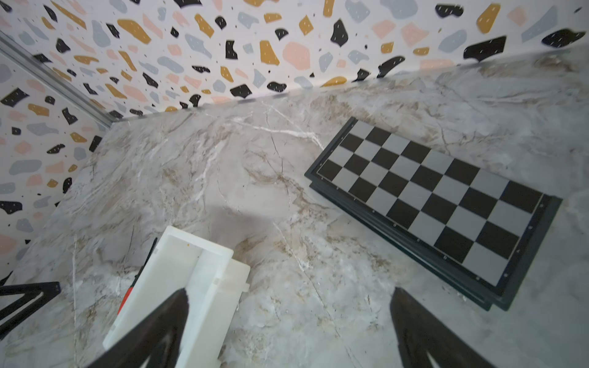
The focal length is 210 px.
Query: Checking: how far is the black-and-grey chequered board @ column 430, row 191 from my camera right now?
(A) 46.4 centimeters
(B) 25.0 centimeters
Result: (B) 25.0 centimeters
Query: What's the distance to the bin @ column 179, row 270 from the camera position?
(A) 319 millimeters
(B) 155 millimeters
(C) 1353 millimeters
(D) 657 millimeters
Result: (A) 319 millimeters
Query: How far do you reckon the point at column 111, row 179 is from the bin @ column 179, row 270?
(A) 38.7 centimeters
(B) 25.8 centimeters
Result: (A) 38.7 centimeters
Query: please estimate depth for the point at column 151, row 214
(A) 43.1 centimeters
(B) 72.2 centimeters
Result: (A) 43.1 centimeters
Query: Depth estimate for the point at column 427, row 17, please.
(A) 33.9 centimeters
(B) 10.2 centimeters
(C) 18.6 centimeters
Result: (A) 33.9 centimeters
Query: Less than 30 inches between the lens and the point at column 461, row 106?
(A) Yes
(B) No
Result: (A) Yes
